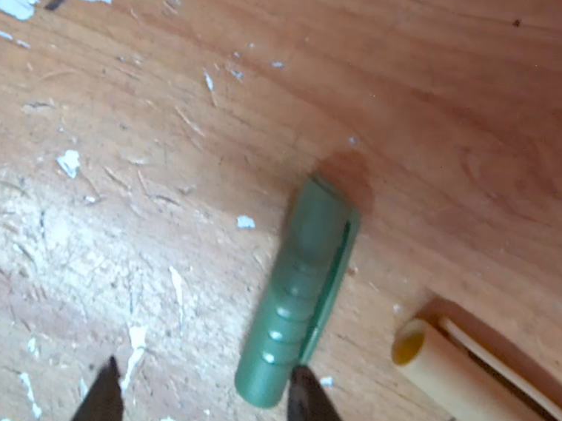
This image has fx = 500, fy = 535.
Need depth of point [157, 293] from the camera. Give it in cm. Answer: 14.3cm
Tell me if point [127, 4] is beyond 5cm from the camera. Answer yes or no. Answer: Yes
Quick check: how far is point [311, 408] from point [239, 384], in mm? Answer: 60mm
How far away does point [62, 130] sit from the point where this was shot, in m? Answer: 0.128m
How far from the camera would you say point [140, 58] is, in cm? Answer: 12.1cm
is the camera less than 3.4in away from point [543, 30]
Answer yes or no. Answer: No
